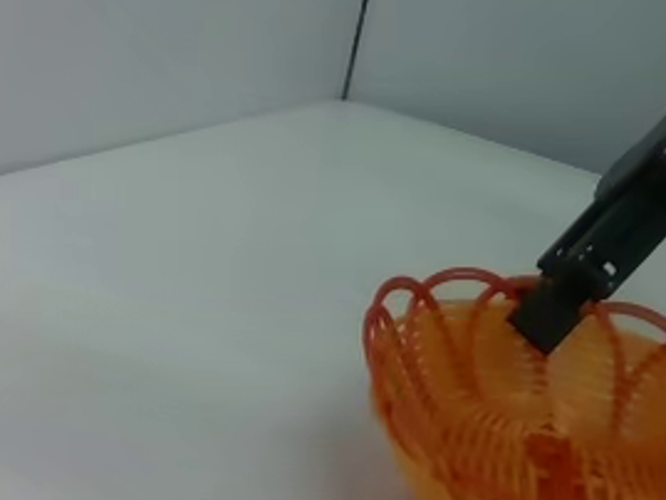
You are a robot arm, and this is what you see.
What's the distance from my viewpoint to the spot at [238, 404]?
48.7 cm.
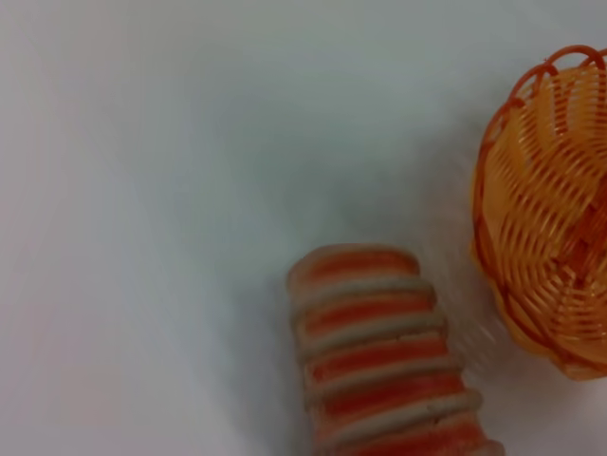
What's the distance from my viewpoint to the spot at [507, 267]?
24.7 cm.
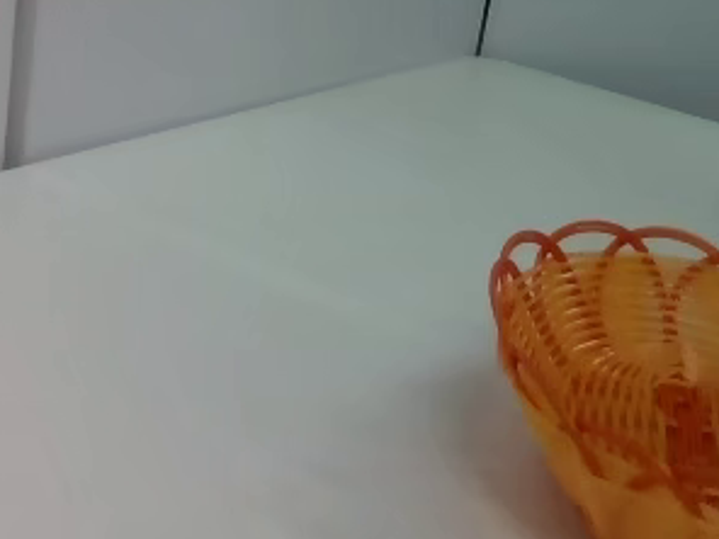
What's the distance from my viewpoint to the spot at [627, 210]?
67.4 cm.
